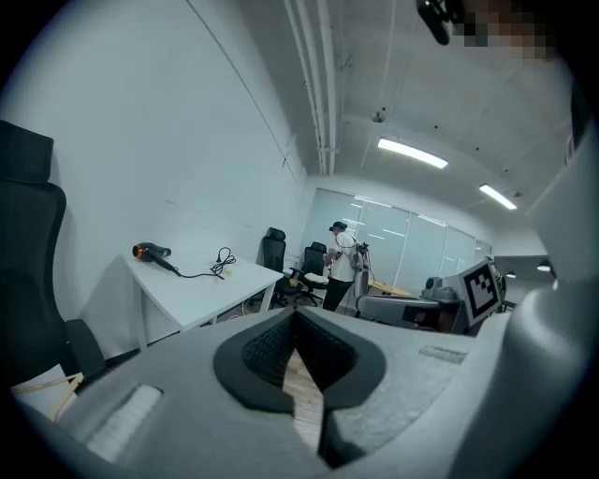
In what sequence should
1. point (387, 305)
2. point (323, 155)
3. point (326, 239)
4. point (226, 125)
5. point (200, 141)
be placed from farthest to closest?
1. point (326, 239)
2. point (323, 155)
3. point (226, 125)
4. point (200, 141)
5. point (387, 305)

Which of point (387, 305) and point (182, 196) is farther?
point (182, 196)

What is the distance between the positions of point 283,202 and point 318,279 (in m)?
1.524

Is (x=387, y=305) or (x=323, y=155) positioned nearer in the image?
(x=387, y=305)

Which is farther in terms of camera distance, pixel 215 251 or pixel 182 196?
pixel 215 251

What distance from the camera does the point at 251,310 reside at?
1710 millimetres

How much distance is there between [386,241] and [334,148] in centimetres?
215.8

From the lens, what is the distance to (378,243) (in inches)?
110.23

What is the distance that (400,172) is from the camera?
2.763 meters

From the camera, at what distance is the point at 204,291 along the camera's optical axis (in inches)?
19.91

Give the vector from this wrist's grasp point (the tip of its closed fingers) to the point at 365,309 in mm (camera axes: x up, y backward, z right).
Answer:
(-38, -50, 79)

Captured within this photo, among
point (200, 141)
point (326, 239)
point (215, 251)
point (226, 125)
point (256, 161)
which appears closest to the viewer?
point (200, 141)

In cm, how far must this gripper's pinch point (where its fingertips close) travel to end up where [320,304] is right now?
274.0

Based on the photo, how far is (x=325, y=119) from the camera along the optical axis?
1.667 m

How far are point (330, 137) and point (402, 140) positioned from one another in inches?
56.93

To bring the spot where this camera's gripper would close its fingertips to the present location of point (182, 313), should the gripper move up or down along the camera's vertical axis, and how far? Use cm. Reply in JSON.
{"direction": "down", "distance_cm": 17.9}

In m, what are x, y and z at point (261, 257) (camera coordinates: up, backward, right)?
(-0.294, -2.052, -0.539)

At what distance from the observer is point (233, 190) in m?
1.170

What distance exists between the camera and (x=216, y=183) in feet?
3.170

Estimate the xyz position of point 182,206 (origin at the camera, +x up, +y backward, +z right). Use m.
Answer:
(0.204, -0.753, -0.738)

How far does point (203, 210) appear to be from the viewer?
3.029ft

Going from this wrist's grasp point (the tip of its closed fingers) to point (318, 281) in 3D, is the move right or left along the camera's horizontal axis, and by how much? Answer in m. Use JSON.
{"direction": "right", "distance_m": 0.373}

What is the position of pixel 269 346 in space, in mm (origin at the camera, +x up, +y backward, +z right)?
(-65, -72, -17)

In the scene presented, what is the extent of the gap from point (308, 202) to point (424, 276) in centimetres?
315.7

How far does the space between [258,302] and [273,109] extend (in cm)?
253.8

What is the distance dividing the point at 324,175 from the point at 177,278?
10.798ft

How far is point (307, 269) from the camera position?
2743 millimetres
